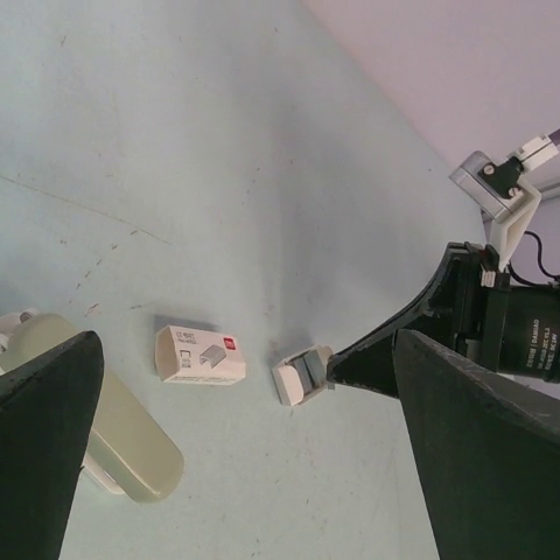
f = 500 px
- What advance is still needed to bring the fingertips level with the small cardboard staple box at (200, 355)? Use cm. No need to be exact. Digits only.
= 7
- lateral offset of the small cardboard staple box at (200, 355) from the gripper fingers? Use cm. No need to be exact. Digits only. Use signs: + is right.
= -3
